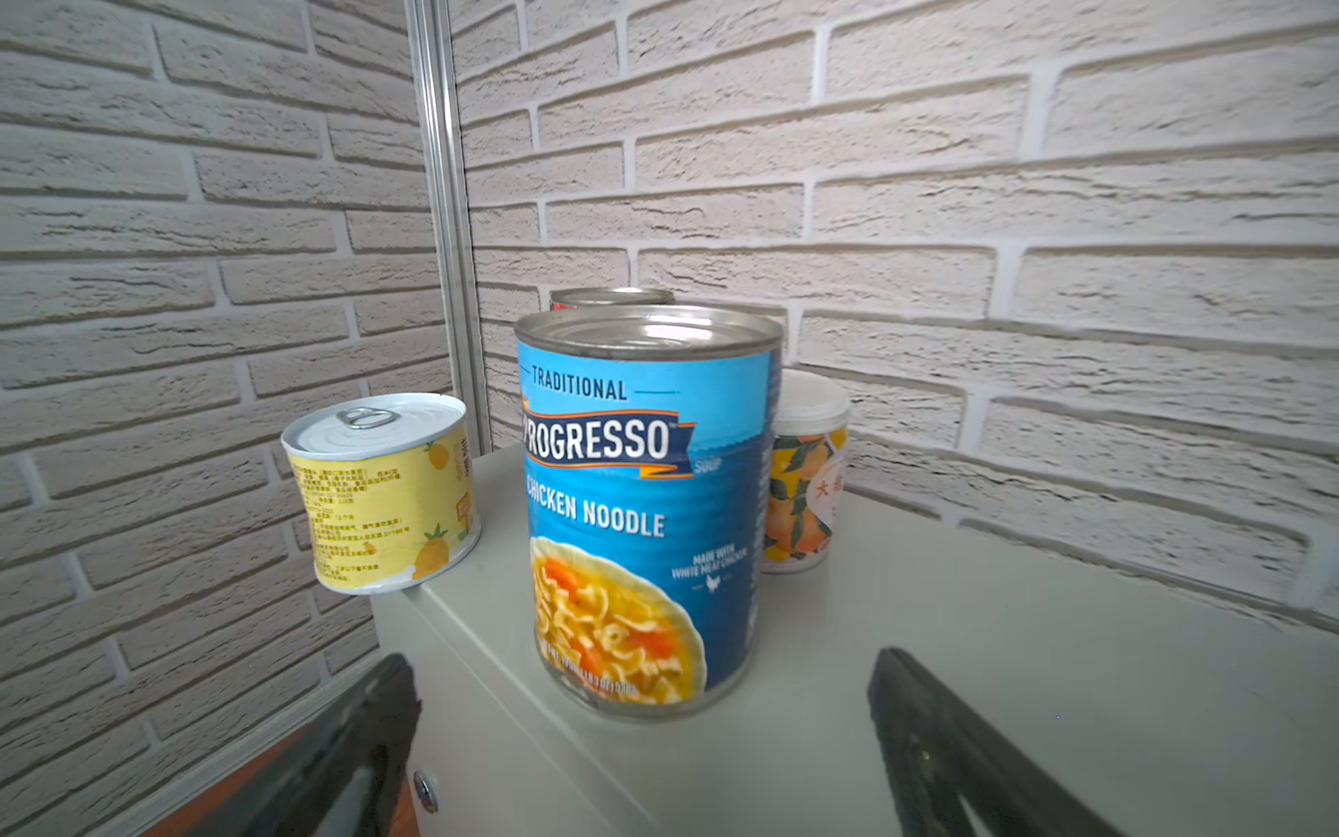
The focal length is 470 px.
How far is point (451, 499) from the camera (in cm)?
21.8
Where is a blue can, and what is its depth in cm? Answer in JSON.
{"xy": [648, 385], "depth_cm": 11.7}
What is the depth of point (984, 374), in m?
0.333
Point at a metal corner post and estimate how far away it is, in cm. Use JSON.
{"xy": [448, 222], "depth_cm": 63.8}
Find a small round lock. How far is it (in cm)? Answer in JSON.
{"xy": [425, 792], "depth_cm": 29.9}
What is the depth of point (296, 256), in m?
0.527
